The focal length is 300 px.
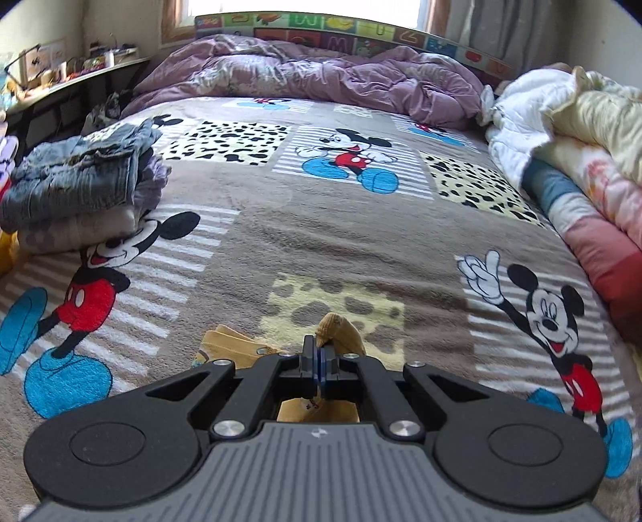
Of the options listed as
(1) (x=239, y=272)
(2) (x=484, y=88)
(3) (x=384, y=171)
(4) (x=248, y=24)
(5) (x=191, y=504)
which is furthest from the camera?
(4) (x=248, y=24)

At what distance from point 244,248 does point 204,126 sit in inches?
22.18

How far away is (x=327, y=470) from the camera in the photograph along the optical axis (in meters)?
0.045

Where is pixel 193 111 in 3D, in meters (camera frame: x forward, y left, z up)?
(0.843, 0.415, 0.536)

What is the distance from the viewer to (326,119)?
84.0cm

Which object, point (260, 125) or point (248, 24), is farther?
point (248, 24)

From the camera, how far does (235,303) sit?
11.52 inches

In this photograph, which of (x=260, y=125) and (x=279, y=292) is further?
(x=260, y=125)

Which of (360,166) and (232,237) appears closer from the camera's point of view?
(232,237)

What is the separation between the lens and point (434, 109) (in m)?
0.964

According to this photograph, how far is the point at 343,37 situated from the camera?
1.151 m

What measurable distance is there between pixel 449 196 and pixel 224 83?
102.4cm

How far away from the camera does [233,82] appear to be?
102.5 cm

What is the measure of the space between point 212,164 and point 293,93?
729mm

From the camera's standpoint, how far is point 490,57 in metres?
1.050

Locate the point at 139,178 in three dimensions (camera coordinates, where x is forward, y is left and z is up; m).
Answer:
(0.336, 0.238, 0.123)

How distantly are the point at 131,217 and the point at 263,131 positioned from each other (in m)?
0.476

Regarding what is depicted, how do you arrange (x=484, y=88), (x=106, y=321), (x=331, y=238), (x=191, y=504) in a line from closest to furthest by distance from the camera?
(x=191, y=504)
(x=106, y=321)
(x=331, y=238)
(x=484, y=88)

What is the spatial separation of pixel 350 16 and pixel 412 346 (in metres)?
1.534

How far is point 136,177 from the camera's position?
30.9 centimetres

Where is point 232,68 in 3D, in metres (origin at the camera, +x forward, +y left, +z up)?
(1.017, 0.359, 0.854)

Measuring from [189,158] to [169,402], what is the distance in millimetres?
601

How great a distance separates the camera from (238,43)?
1082 millimetres
